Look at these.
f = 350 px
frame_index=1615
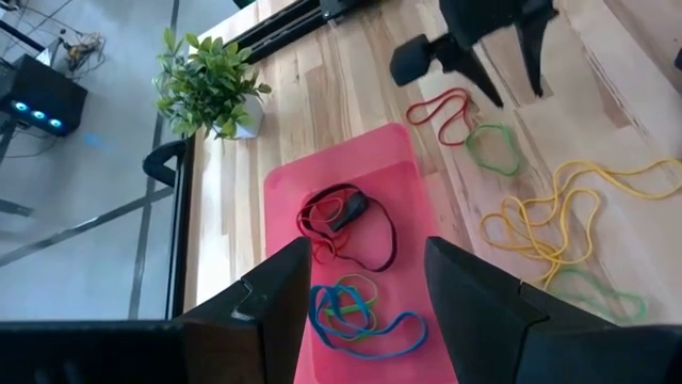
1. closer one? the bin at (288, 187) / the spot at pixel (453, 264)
In the comparison between the bin at (288, 187) and the spot at pixel (453, 264), the closer to the camera is the spot at pixel (453, 264).
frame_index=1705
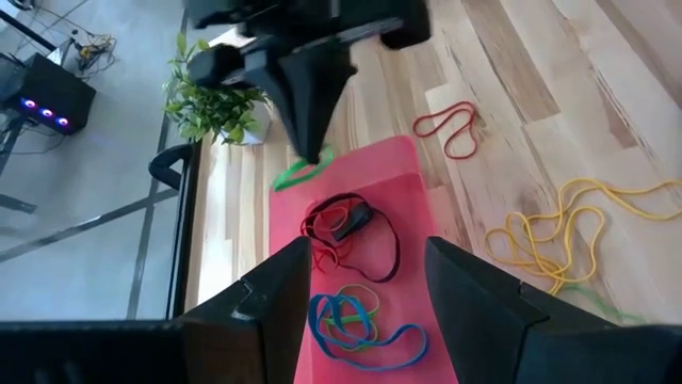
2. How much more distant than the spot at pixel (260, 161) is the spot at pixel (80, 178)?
Depth-wise, the spot at pixel (80, 178) exceeds the spot at pixel (260, 161) by 2268 millimeters.
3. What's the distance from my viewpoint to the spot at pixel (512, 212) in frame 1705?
The spot at pixel (512, 212) in frame 1705 appears at a camera distance of 361 millimeters.
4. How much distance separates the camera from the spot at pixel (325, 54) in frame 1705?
Measured from the camera, the spot at pixel (325, 54) in frame 1705 is 233 millimeters away.
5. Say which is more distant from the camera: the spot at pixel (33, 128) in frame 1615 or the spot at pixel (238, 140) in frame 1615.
Seen from the camera, of the spot at pixel (33, 128) in frame 1615 and the spot at pixel (238, 140) in frame 1615 the further one is the spot at pixel (33, 128) in frame 1615.
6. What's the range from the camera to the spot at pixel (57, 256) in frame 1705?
The spot at pixel (57, 256) in frame 1705 sits 2494 millimeters from the camera.
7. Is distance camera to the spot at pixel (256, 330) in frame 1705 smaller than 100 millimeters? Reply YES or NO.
YES
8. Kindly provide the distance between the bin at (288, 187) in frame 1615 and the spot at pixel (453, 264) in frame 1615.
Measured point to point, the bin at (288, 187) in frame 1615 and the spot at pixel (453, 264) in frame 1615 are 383 millimeters apart.
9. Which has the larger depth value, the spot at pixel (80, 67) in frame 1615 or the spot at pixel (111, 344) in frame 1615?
Comparing how far the spot at pixel (80, 67) in frame 1615 and the spot at pixel (111, 344) in frame 1615 are from the camera, the farther is the spot at pixel (80, 67) in frame 1615.
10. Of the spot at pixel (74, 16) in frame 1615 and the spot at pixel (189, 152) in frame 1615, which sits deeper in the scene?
As for the spot at pixel (74, 16) in frame 1615 and the spot at pixel (189, 152) in frame 1615, the farther away is the spot at pixel (74, 16) in frame 1615.
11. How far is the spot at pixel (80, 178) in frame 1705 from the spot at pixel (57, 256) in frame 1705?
distance from the spot at pixel (80, 178) in frame 1705 to the spot at pixel (57, 256) in frame 1705 is roughly 682 millimeters
